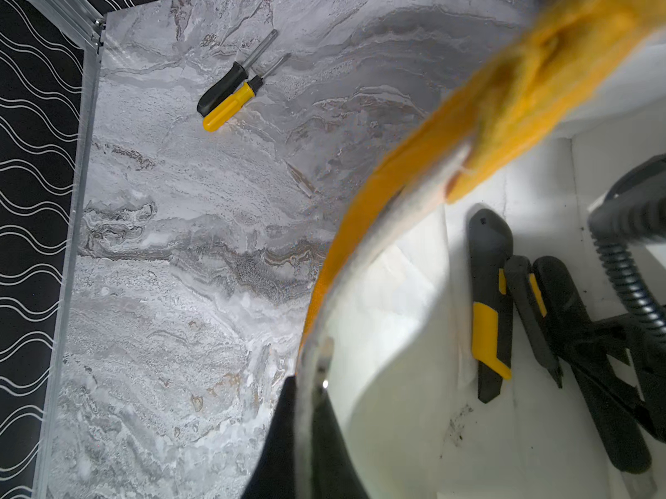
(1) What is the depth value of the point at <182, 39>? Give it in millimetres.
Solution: 370
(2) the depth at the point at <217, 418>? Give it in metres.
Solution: 0.285
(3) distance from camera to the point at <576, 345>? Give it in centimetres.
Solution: 24.4
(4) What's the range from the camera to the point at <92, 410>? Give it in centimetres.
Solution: 30.0
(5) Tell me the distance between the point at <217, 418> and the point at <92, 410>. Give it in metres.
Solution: 0.154
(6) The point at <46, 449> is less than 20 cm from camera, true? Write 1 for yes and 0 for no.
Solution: 0
